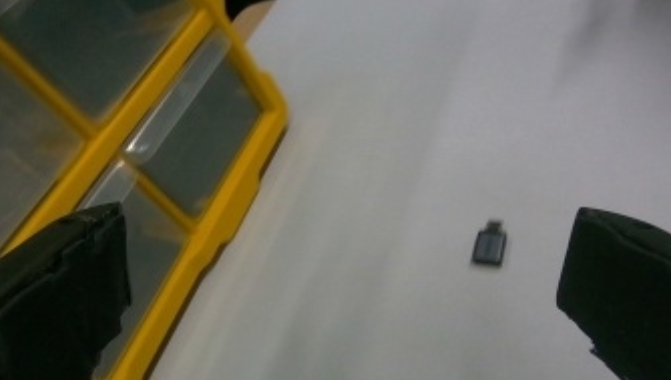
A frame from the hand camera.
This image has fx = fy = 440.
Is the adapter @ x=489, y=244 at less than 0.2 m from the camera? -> No.
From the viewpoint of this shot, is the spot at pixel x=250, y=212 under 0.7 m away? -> Yes.
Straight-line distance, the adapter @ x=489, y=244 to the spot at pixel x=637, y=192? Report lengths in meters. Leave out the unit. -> 0.077
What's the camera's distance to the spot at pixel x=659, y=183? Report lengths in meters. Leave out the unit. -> 0.230
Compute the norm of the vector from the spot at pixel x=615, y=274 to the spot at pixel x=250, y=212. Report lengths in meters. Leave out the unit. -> 0.276
